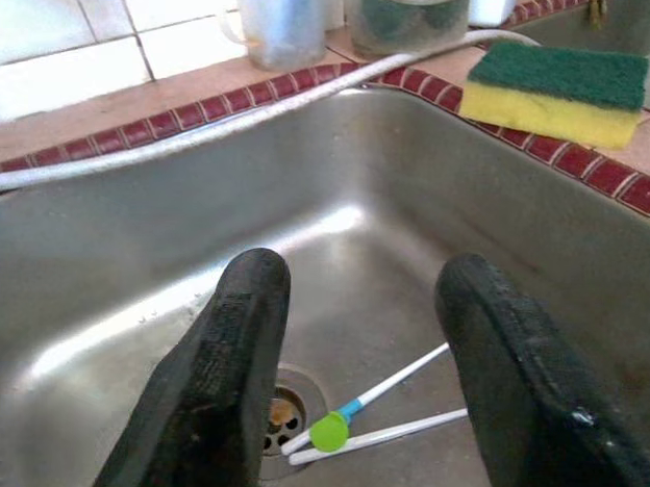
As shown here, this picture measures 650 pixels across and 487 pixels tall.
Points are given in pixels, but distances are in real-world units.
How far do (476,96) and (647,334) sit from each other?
0.562 feet

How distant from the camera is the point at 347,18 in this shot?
33.8cm

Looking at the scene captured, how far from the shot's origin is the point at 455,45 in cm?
34.6

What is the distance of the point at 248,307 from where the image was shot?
0.072 metres

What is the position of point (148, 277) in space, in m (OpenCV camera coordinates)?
(-0.148, 0.028, 0.349)

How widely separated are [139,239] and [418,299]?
0.236m

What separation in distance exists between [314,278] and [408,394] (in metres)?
0.136

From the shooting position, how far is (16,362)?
306 millimetres

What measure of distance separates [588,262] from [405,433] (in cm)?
16.4

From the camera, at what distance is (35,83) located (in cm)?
31.3

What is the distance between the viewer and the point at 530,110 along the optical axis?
247 millimetres

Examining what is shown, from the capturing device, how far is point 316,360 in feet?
1.111

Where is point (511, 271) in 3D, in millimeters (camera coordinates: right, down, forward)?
(137, 20, 304)

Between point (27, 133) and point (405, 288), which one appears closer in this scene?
point (27, 133)

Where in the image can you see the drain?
[278, 410]

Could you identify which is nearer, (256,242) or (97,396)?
(97,396)

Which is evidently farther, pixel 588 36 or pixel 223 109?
pixel 588 36

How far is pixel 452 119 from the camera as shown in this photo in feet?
0.964
